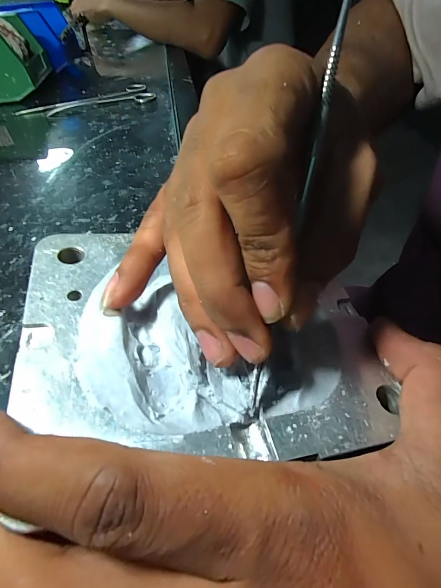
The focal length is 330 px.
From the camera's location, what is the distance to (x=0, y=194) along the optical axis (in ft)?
0.883

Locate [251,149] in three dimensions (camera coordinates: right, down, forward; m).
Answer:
(0.007, -0.036, 0.079)

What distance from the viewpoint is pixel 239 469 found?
0.275 feet

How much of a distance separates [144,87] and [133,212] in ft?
0.923

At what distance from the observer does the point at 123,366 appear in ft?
0.350

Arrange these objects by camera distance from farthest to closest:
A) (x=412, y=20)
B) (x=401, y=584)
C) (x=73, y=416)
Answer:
(x=412, y=20) → (x=73, y=416) → (x=401, y=584)

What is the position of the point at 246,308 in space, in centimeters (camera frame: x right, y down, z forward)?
(0.7, 0.4, 10.0)

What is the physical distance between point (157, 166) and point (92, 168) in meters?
0.062

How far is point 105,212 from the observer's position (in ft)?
0.813

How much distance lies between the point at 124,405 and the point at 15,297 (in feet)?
0.447

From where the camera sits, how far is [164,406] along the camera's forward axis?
0.359 ft

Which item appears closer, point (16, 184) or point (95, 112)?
point (16, 184)

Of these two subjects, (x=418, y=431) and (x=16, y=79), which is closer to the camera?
(x=418, y=431)

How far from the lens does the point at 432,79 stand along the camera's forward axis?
0.246 m

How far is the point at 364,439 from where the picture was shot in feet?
0.378

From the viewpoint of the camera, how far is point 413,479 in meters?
0.095

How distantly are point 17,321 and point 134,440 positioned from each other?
0.127 m

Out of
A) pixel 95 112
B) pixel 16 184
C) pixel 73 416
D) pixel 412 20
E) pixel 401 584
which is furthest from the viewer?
pixel 95 112

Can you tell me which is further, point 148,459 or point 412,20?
point 412,20

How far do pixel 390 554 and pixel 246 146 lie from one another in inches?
3.83

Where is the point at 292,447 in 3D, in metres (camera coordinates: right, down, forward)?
(0.022, 0.047, 0.108)

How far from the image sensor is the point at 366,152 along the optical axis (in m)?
0.118

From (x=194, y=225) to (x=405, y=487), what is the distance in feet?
0.295
